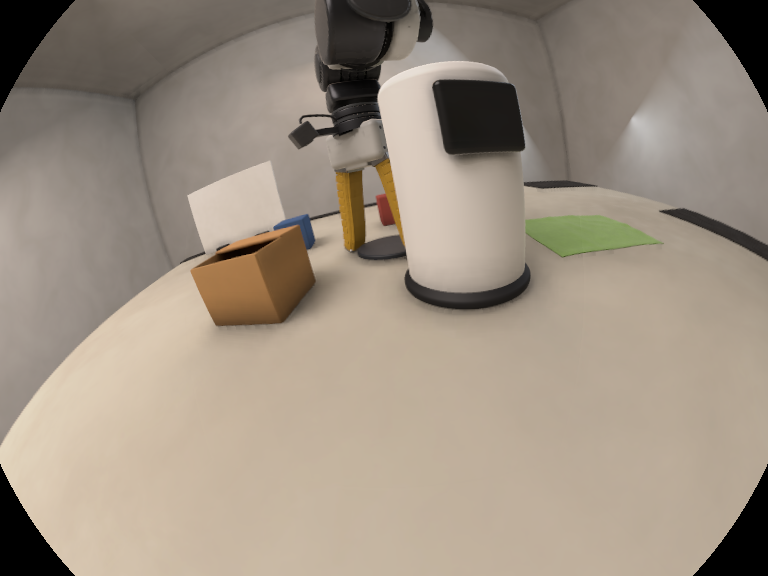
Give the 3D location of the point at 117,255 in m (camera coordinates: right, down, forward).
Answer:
(-2.148, -0.262, 1.228)

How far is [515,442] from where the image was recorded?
8.7 cm

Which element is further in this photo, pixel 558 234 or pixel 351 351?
pixel 558 234

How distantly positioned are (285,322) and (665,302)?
348 millimetres

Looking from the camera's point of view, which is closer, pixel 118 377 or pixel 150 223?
pixel 118 377

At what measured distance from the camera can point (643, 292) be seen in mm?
142

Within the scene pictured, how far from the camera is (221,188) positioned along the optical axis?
67.4 cm

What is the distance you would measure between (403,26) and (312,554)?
1.072ft

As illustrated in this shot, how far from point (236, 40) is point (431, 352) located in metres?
2.729

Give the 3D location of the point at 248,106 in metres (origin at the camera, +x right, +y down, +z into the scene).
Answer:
(-1.102, -1.477, 1.493)

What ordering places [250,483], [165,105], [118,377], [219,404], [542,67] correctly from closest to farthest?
[250,483] → [219,404] → [118,377] → [165,105] → [542,67]

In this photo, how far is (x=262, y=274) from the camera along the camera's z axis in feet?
0.654

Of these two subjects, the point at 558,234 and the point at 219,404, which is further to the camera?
the point at 558,234

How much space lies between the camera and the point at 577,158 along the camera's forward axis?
1.776 metres

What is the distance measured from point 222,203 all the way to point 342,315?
757 millimetres

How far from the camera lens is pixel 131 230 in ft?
4.584

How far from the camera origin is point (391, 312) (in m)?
0.206

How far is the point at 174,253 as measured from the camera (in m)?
1.902

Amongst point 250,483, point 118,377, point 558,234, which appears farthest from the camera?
point 558,234

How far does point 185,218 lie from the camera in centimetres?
179.1

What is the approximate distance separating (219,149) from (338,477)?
2.389m

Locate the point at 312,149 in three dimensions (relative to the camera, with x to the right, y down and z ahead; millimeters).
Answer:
(-561, -1087, 1742)

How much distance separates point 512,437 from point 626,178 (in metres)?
2.486
